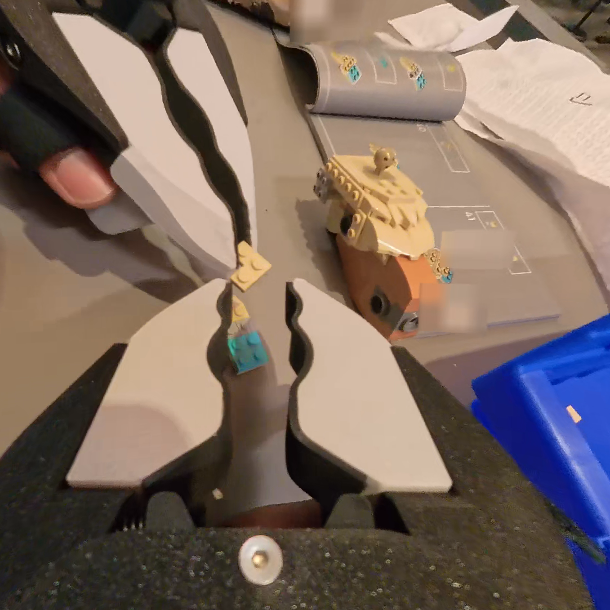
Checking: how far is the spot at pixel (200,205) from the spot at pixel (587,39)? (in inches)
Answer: 182.7
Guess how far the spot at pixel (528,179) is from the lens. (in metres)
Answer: 0.338
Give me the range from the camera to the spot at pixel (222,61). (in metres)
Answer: 0.152
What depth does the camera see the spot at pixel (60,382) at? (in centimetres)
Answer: 14.1
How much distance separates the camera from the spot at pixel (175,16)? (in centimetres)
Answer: 13.6
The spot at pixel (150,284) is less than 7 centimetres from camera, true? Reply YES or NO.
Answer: NO.
